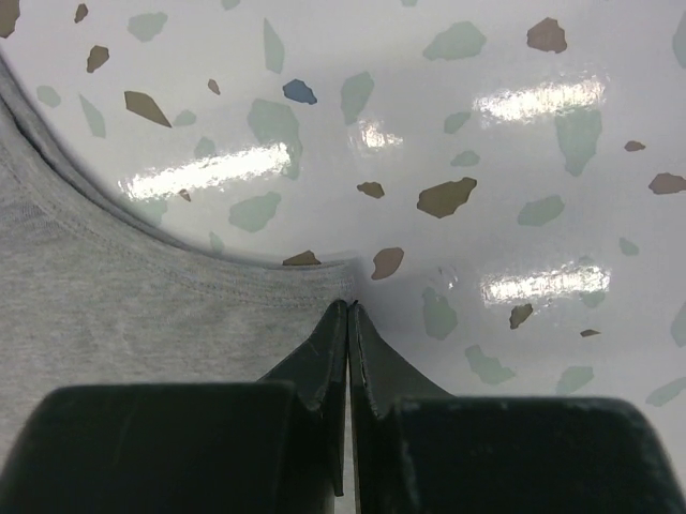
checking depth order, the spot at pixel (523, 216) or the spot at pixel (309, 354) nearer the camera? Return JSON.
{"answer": "spot at pixel (309, 354)"}

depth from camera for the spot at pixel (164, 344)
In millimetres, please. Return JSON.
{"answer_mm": 167}

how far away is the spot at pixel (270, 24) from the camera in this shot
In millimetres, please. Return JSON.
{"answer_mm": 128}

